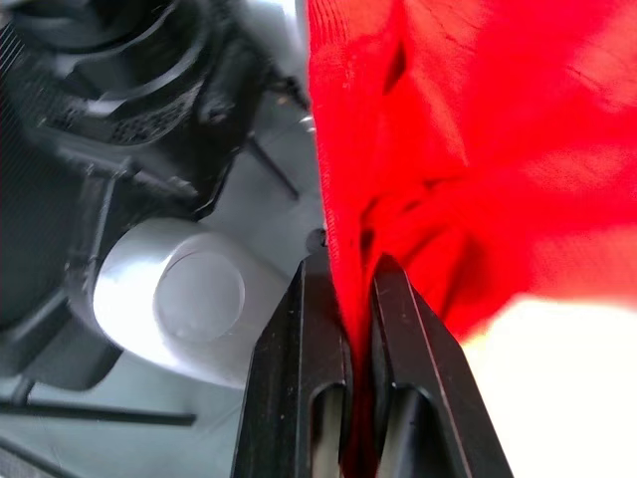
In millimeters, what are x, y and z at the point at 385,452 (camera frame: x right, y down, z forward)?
(11, 35, 63)

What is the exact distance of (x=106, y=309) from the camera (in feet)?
0.693

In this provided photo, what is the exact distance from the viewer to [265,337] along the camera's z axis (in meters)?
0.068

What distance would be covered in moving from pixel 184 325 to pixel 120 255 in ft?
0.169

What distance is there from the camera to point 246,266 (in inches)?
10.04

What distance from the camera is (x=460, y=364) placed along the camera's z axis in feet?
0.207

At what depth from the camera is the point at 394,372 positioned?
0.192 feet

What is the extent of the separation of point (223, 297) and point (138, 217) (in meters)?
0.068

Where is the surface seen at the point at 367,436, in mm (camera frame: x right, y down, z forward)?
(8, 34, 66)

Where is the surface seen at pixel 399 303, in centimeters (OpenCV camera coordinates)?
(1.5, 1.2, 7.0)

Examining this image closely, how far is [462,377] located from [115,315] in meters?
0.201

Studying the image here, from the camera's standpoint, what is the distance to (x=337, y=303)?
0.224 ft

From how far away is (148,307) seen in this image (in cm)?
20.0

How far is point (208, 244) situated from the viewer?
8.82 inches

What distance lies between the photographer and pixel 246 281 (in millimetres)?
254

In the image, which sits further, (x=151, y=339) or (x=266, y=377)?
(x=151, y=339)

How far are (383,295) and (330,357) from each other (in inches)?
0.64

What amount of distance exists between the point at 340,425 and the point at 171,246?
0.167m
